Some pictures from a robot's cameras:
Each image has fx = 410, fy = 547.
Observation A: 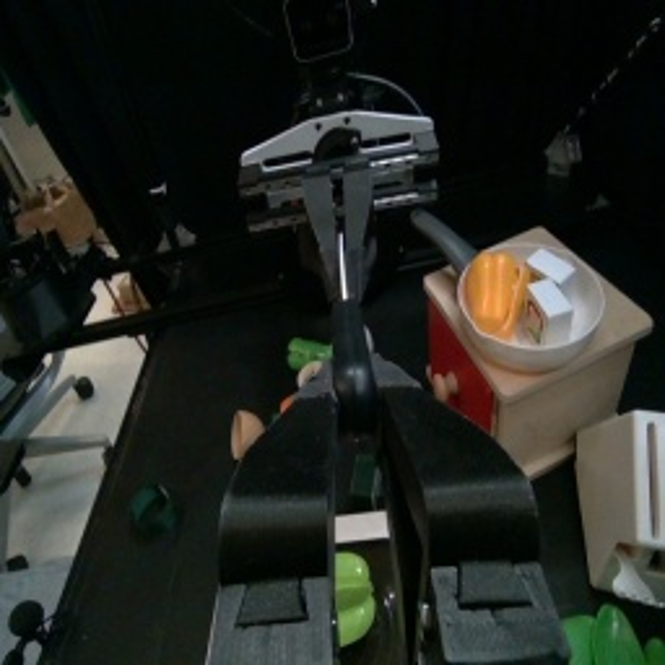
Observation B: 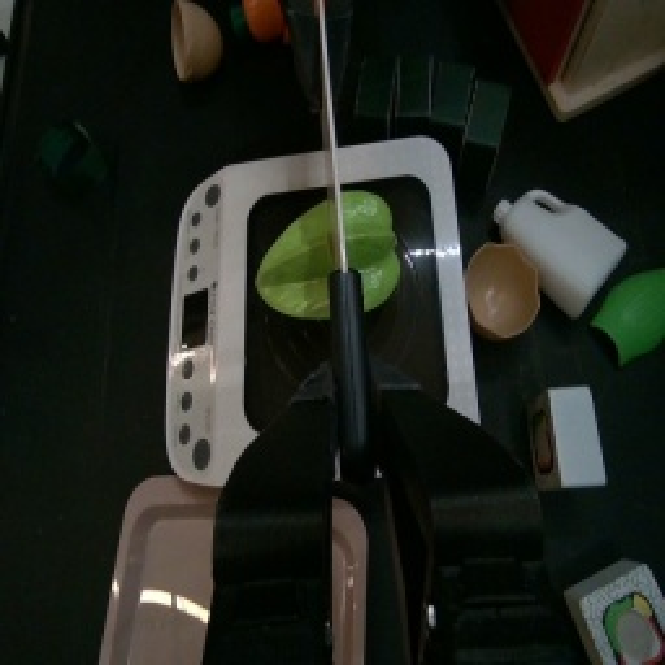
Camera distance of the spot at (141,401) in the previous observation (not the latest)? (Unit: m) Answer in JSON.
{"value_m": 0.557}
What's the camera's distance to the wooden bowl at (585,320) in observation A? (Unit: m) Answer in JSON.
{"value_m": 0.307}
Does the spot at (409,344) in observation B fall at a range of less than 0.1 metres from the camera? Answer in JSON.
{"value": false}
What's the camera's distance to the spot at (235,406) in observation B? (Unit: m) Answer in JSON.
{"value_m": 0.219}
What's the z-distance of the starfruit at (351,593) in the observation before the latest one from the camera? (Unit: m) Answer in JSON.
{"value_m": 0.280}
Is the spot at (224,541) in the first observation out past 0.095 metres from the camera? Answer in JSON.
{"value": false}
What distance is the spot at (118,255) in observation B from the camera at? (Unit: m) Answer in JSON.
{"value_m": 0.294}
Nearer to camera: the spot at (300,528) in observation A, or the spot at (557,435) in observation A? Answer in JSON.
{"value": "spot at (300,528) in observation A"}
